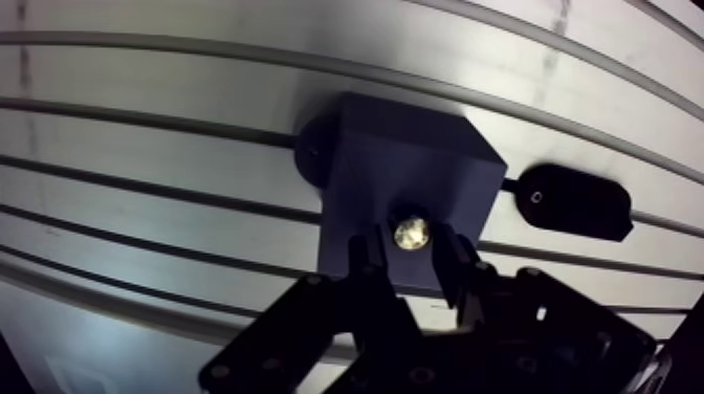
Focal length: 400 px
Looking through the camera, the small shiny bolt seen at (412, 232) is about 18 centimetres away.
